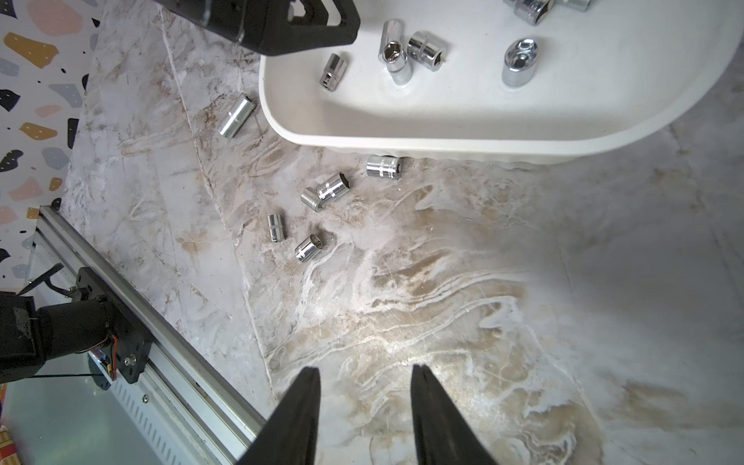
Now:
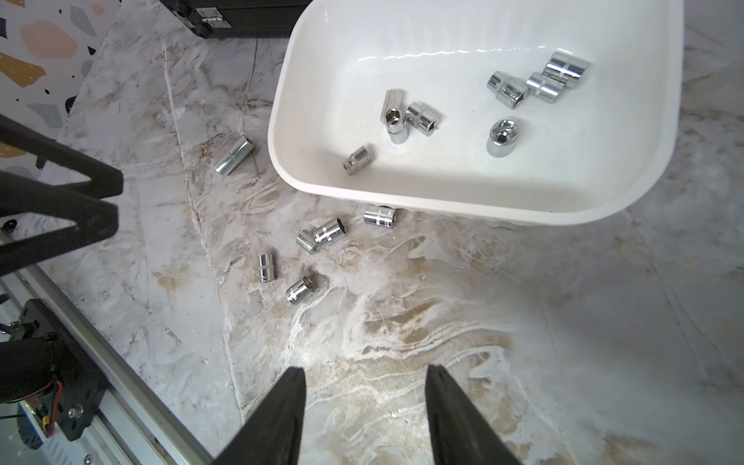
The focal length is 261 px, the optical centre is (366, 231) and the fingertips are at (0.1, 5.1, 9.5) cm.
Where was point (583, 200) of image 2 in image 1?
[614, 125]
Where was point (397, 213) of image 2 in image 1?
[402, 162]
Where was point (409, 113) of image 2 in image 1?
[412, 46]
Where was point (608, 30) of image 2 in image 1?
out of view
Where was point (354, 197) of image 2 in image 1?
[352, 144]
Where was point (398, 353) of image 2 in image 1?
[406, 305]
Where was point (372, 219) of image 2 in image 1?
[375, 170]
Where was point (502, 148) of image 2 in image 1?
[520, 75]
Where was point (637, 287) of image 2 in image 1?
[676, 226]
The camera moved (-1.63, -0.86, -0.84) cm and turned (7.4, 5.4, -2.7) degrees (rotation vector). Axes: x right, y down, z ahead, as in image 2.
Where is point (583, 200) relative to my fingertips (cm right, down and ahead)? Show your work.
In image 1: (614, 125)
Lens distortion: small, but non-square pixels can throw off triangulation
Depth by eye ~ 18.1 cm
Right of the camera ~ 15.1 cm
Down from the camera ~ -2.0 cm
Offset = (right, down, depth) - fingertips = (15.1, -2.0, 18.1) - (0.1, 5.1, 9.5) = (15.0, -7.1, 8.6) cm
Is that point where the fingertips would close? no
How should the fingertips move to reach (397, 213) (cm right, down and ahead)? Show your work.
In image 1: (402, 162)
Lens distortion: small
With the camera's turn undone = (402, 162) rotated by (-7.4, -5.4, 2.7) degrees = (379, 199)
Shift in x = 379 - 397 = -18 px
Pixels from centre = 379 - 366 = 13 px
Depth = (focal length * move right - pixels from centre * move ahead) / shift = (261 * (-1.63) - 13 * (-0.84)) / (-18) = (-425.43 - (-10.92)) / (-18) = -414.51 / (-18) = 23.0 cm
Right of the camera = (x - centre x) * depth / focal length = (397 - 366) * 23.0 / 261 = 2.7 cm
Down from the camera = (y - centre y) * depth / focal length = (213 - 231) * 23.0 / 261 = -1.6 cm
Offset = (right, down, depth) - fingertips = (2.7, -1.6, 23.0) - (0.1, 5.1, 9.5) = (2.6, -6.7, 13.5) cm
Is that point where the fingertips would close? no
